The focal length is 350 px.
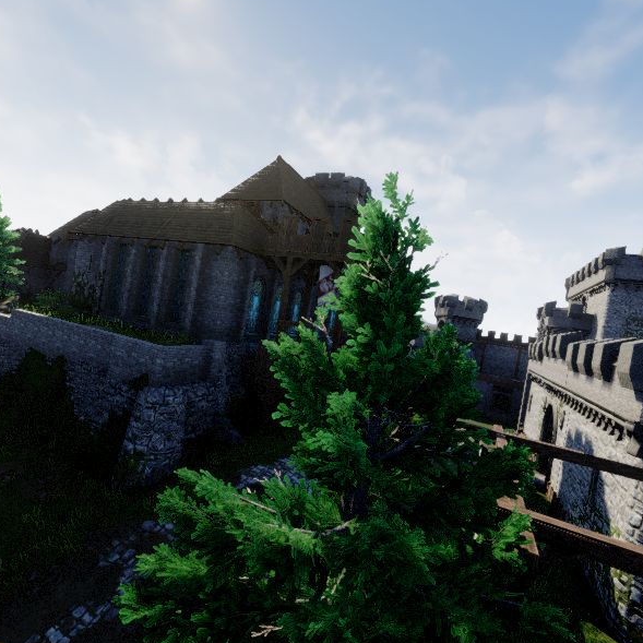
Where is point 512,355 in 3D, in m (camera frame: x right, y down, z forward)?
(31.17, 5.46, 57.29)

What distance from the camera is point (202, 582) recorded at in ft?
12.0

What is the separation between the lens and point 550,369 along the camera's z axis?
30.7 meters

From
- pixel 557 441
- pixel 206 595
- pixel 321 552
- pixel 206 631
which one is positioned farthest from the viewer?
pixel 557 441

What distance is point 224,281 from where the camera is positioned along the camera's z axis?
69.2 ft

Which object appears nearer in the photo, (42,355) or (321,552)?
(321,552)

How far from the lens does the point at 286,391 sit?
69.1 ft

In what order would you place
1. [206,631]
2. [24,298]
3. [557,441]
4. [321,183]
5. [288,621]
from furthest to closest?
1. [321,183]
2. [24,298]
3. [557,441]
4. [206,631]
5. [288,621]

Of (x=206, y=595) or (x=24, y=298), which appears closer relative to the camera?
(x=206, y=595)

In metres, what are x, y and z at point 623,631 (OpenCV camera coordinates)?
(11.79, 12.08, 13.72)

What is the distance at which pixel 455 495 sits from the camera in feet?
11.5

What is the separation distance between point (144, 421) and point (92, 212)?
2764cm

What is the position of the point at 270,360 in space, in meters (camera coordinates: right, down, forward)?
(-3.20, 2.42, 21.68)

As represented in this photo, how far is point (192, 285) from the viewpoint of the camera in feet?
70.6

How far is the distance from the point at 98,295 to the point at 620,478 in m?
32.1

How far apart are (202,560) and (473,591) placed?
2.70 m

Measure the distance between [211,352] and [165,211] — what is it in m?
12.0

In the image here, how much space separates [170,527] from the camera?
12905 mm

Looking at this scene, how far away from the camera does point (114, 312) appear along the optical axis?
24.5 m

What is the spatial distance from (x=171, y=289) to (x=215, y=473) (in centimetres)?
1223

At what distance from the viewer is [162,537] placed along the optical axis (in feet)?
41.0

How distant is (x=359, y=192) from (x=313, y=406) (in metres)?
45.0

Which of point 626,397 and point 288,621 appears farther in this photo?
point 626,397
